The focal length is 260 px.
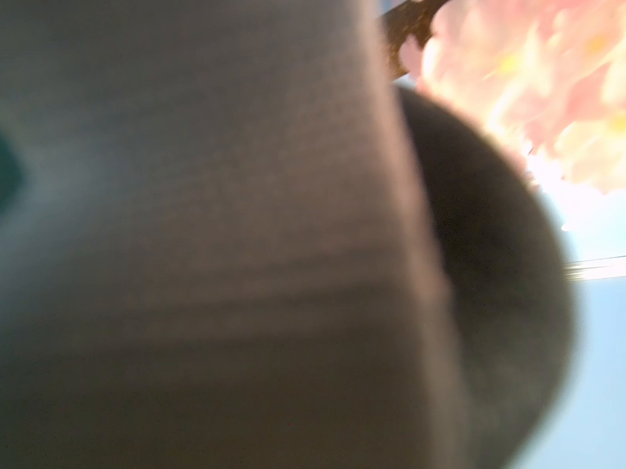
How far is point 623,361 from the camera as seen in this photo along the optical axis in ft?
1.688

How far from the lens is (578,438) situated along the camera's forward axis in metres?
0.501

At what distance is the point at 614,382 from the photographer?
1.659ft

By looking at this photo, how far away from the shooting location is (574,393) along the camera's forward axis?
0.533 meters

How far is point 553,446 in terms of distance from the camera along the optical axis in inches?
20.18

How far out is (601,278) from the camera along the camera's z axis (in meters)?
0.602

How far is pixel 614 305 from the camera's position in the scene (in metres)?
0.567

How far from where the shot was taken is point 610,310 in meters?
0.566
